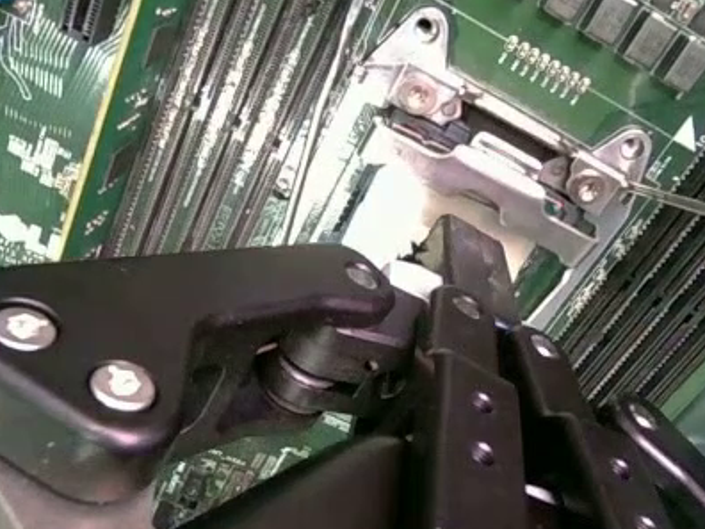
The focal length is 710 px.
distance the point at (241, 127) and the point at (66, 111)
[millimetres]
44 mm
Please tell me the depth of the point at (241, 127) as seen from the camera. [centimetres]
17.5 cm
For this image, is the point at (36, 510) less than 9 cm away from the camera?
Yes
